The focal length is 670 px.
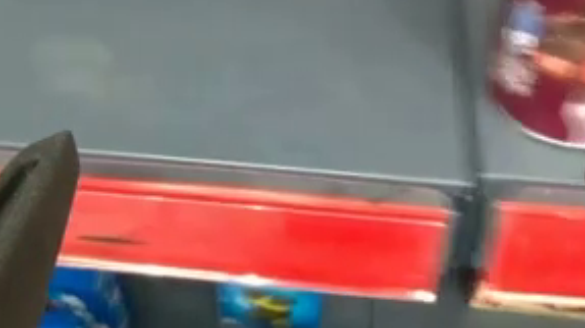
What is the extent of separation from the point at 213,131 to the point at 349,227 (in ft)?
0.214

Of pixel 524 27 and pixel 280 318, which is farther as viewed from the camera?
pixel 280 318

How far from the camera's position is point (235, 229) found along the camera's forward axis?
244mm

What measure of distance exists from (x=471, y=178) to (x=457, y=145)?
16 millimetres

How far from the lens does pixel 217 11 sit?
0.303 m

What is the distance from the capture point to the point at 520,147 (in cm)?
24.6

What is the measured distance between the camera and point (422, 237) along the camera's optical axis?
0.774ft

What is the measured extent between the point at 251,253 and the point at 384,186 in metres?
0.055

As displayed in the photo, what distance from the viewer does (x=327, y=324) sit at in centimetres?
60.9

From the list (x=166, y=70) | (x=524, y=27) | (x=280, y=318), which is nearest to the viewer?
(x=524, y=27)

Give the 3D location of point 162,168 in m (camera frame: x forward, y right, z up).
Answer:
(0.246, -0.048, -0.002)

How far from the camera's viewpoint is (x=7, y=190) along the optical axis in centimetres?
10.3

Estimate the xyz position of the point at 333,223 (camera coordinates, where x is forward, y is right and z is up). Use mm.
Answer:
(238, 15, -21)

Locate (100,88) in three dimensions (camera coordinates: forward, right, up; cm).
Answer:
(27.5, -7.9, 3.1)

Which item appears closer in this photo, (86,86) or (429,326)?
(86,86)

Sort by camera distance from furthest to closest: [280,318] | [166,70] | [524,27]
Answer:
[280,318] → [166,70] → [524,27]

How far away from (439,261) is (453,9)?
0.123m

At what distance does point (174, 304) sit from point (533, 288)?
0.425 metres

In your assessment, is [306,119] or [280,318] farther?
[280,318]

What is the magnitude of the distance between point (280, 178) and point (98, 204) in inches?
2.68

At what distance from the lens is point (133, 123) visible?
262 mm

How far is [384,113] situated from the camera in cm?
26.1

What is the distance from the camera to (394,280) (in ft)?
0.802
